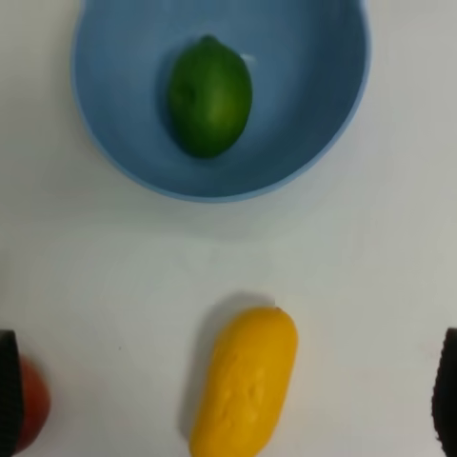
The mango is on the left or the right of the end effector? Reply in plain English. Relative to my fingers, the mango is on my right.
tool tip to the apple, in tool frame
(in cm) Reply in plain English. My fingers reach the apple once I move 12.6cm to the left, 18.7cm down and 22.3cm forward.
How far apart sideways are the gripper tips and the bowl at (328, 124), and in what direction? (in cm) Reply in plain English. The lateral shift required before the jaws line up with the bowl is 6.9cm to the right.
How far ahead, along the approach direction, is the bowl from the gripper fingers? (in cm) Reply in plain English. The axial distance from the jaws to the bowl is 25.9cm.
Distance the end effector must still advance to draw level with the mango? (in cm) Reply in plain English. Along the tool axis, the mango sits beyond the tool tip by 20.7cm.
